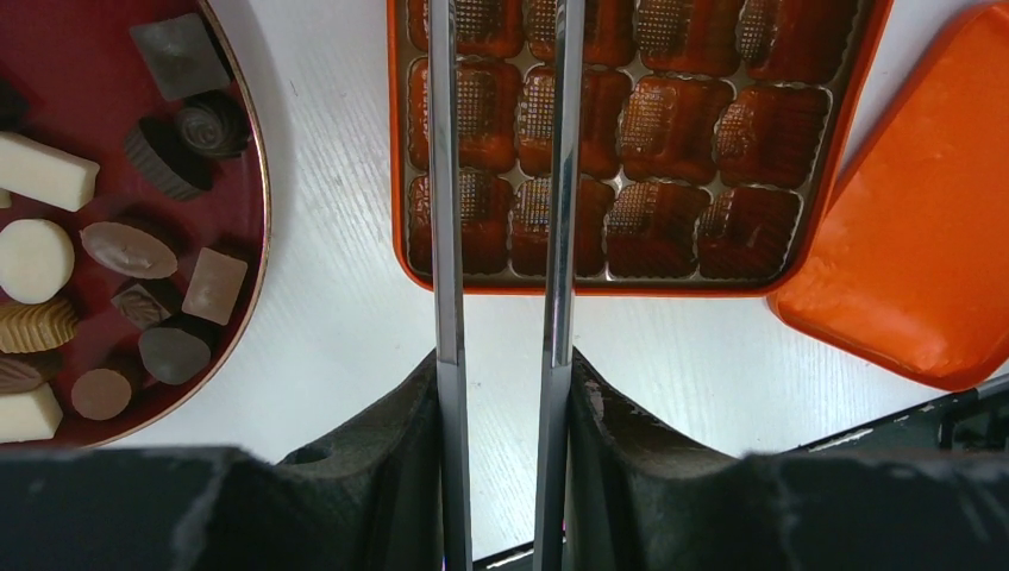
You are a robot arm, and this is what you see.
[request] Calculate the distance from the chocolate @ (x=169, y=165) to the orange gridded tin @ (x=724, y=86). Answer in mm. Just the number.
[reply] 228
